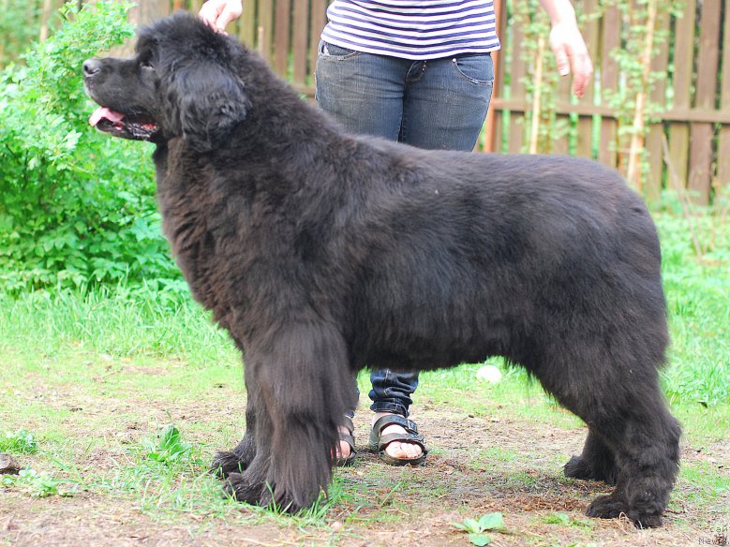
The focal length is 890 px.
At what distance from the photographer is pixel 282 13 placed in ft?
36.4

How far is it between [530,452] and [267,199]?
1938 mm

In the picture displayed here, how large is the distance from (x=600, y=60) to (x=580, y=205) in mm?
7505

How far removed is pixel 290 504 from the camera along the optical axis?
3.15m

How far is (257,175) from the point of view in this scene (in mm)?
3192

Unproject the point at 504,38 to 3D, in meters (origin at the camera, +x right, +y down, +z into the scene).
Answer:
(1.54, -2.59, 9.86)

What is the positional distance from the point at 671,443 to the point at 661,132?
23.8 feet

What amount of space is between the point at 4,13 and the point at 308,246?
42.2 feet

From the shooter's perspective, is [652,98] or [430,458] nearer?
[430,458]

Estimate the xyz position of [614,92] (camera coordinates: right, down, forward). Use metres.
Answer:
(2.73, -1.99, 9.81)

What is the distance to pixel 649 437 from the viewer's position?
3275 mm

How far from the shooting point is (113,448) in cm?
386

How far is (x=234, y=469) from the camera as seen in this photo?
361cm

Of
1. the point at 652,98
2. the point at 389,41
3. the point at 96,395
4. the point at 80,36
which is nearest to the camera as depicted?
the point at 389,41

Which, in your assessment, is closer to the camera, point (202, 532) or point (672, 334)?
point (202, 532)

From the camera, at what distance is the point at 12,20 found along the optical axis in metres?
14.2

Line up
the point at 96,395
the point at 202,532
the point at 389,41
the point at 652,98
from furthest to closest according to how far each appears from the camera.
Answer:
the point at 652,98
the point at 96,395
the point at 389,41
the point at 202,532

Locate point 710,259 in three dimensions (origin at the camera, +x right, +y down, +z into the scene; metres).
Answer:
(3.14, -0.12, 8.12)

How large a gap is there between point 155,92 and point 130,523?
4.96 ft

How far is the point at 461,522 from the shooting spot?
3243mm

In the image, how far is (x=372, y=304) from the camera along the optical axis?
3234 mm

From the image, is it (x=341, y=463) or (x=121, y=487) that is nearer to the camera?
(x=121, y=487)

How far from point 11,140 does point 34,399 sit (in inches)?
78.1
